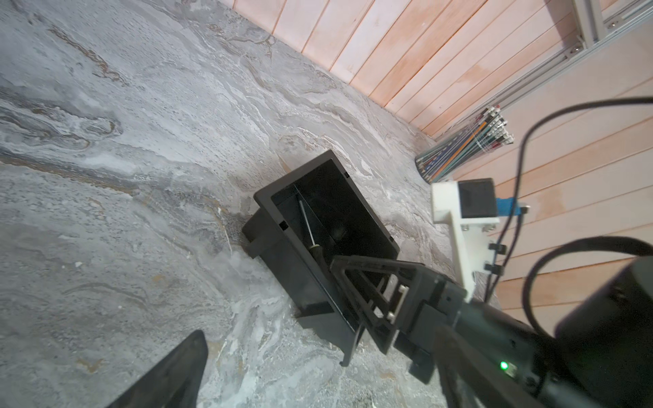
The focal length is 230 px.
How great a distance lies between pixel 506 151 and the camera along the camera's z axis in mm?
662

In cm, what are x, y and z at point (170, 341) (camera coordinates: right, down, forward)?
(-12.1, 9.9, 18.4)

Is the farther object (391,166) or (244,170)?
(391,166)

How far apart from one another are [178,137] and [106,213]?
0.328ft

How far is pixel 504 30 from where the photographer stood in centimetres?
52.3

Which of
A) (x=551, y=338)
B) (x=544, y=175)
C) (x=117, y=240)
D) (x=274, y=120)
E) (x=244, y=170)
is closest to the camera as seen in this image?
(x=551, y=338)

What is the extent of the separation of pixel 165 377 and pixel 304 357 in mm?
201

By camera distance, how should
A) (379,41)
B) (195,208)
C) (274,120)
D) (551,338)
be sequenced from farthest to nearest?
(379,41), (274,120), (195,208), (551,338)

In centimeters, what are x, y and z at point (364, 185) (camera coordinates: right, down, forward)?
(8.1, -4.2, 42.4)

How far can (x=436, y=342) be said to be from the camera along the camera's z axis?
9.3 centimetres

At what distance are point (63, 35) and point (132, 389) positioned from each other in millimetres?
326

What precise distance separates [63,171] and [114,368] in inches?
5.89

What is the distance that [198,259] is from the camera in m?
0.22

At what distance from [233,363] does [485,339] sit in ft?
0.66

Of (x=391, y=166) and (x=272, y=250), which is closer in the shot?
(x=272, y=250)

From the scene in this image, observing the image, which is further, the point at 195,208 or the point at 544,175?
the point at 544,175

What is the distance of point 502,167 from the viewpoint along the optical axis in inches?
26.23

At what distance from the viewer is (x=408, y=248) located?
430mm

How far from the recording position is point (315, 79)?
460 mm

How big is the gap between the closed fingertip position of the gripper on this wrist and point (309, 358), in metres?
0.18

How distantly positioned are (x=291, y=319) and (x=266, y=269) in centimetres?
5.7

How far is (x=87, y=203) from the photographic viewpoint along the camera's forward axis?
0.19 meters

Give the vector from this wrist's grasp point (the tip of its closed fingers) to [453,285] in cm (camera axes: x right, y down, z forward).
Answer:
(9.1, -0.3, 6.1)

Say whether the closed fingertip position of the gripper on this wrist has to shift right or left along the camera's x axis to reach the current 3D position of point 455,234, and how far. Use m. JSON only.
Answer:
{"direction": "right", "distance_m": 0.106}

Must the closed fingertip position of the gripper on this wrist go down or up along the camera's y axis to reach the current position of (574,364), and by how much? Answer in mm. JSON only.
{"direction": "down", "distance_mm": 30}

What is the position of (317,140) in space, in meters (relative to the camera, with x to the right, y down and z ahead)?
(-0.006, -0.110, 0.391)

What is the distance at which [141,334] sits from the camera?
0.18 metres
